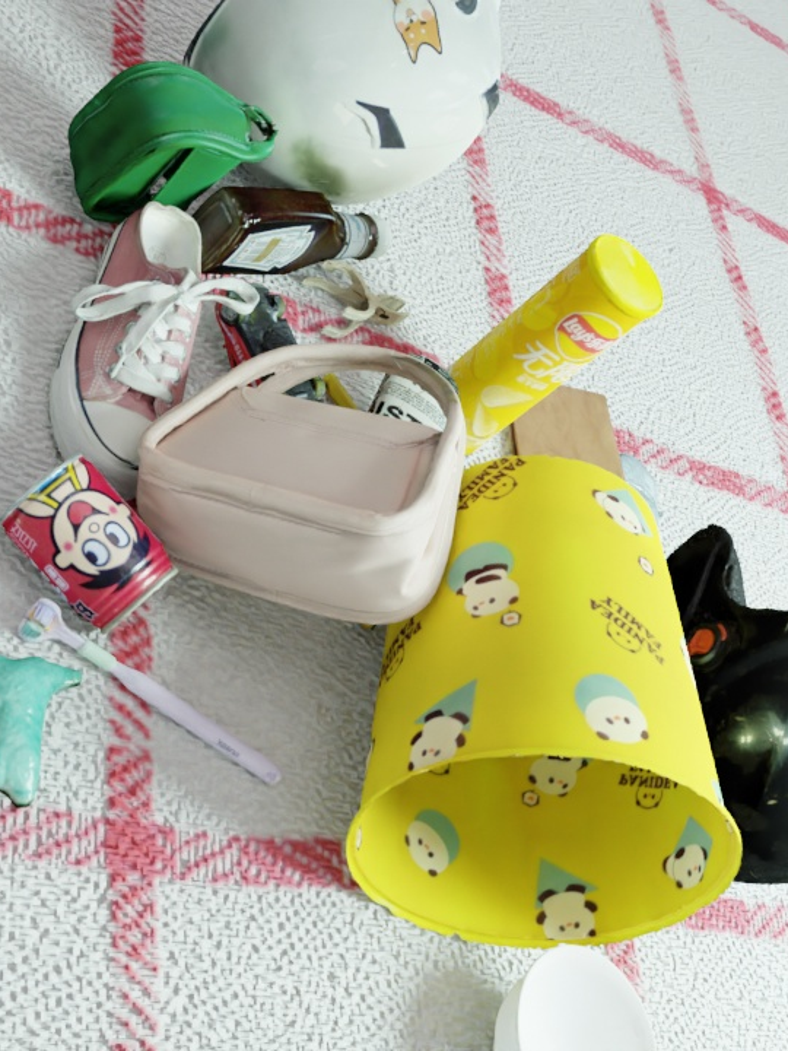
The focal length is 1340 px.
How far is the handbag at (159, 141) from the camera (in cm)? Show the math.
Edges: (68, 141), (273, 141)
Real size across the line of sight ≈ 14.8 cm
Apparent size = 273 − 68 = 205 px
Depth = focal length × real size / apparent size = 1340 × 14.8 / 205 = 96.7 cm
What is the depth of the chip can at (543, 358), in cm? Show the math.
Edges: (461, 406), (649, 264)
Real size across the line of sight ≈ 18.4 cm
Apparent size = √((649 − 461)² + (406 − 264)²) = 236 px
Depth = focal length × real size / apparent size = 1340 × 18.4 / 236 = 104.5 cm
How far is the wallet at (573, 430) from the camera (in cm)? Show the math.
Edges: (511, 428), (618, 450)
Real size across the line of sight ≈ 9.6 cm
Apparent size = √((618 − 511)² + (450 − 428)²) = 109 px
Depth = focal length × real size / apparent size = 1340 × 9.6 / 109 = 118.0 cm
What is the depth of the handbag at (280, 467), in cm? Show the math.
Edges: (137, 477), (463, 477)
Real size across the line of sight ≈ 21.3 cm
Apparent size = 463 − 137 = 326 px
Depth = focal length × real size / apparent size = 1340 × 21.3 / 326 = 87.6 cm
